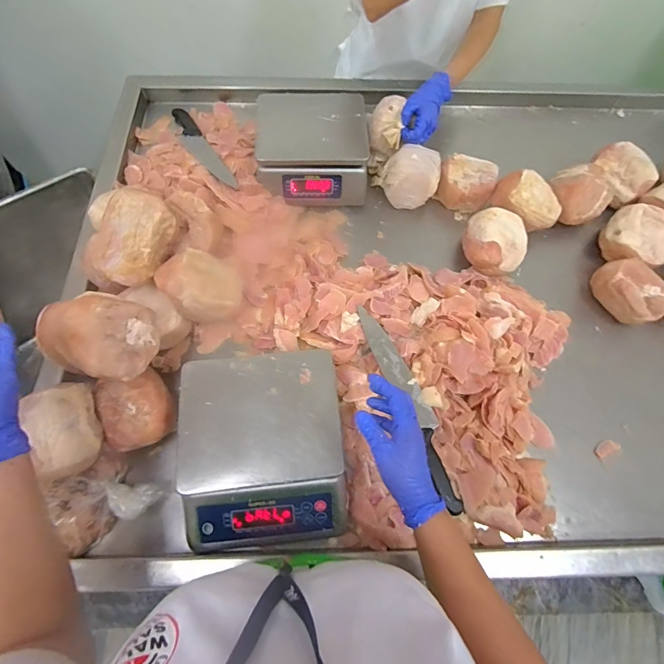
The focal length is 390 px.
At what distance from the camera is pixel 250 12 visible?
1788 mm

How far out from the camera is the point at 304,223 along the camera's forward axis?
0.797 metres

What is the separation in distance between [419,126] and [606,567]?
0.815 meters

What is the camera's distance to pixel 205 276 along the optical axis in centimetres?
63.0

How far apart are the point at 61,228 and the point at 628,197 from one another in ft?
4.947

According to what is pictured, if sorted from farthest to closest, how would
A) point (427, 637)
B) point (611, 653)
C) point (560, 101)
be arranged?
point (611, 653), point (560, 101), point (427, 637)

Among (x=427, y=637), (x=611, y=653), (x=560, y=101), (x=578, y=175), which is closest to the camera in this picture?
(x=427, y=637)

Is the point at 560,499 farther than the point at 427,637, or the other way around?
the point at 560,499

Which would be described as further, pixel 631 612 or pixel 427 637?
pixel 631 612

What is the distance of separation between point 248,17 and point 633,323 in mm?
2029

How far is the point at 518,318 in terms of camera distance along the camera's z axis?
0.709 metres

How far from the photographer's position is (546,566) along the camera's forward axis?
0.533 metres

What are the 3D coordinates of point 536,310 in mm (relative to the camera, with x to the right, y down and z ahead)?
(378, -39, 713)

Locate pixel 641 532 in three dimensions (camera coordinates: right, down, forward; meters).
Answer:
(0.477, 0.310, 0.594)

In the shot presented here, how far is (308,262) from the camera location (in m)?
0.761

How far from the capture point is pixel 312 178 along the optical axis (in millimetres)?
791

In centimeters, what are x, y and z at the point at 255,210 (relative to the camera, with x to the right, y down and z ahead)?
(-15.0, -24.0, 76.2)

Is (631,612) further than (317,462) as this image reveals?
Yes

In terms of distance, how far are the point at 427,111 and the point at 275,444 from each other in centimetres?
70.2

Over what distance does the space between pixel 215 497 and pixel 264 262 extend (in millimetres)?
430

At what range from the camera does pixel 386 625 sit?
279 mm

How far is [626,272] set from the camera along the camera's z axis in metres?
0.738

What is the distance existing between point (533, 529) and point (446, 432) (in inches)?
7.29
